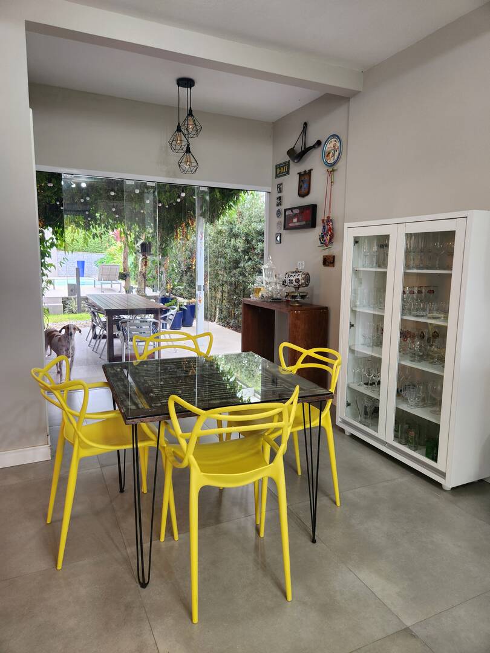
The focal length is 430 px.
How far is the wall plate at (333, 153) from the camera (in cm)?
399.5
